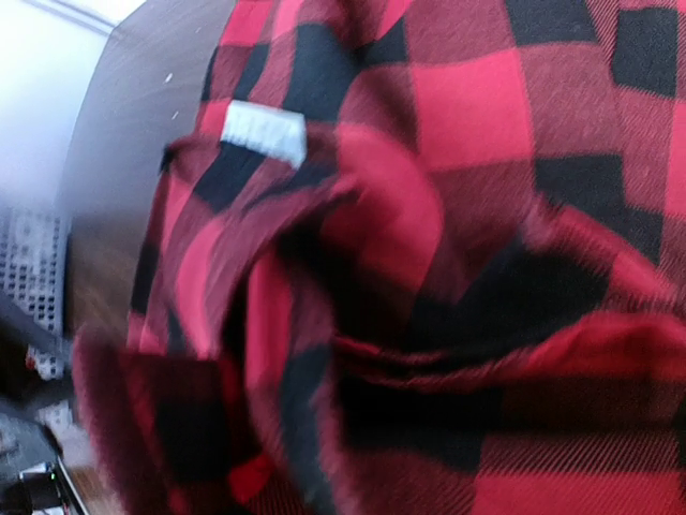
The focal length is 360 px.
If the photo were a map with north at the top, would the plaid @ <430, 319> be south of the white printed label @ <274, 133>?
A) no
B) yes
B
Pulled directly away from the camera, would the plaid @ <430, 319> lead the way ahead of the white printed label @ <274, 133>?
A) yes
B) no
B
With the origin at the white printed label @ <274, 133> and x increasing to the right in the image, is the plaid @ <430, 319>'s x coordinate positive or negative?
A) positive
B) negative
A
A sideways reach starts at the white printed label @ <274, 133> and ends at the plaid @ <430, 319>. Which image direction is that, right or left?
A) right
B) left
A
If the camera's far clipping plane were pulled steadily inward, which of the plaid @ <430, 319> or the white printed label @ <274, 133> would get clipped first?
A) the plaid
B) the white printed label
B
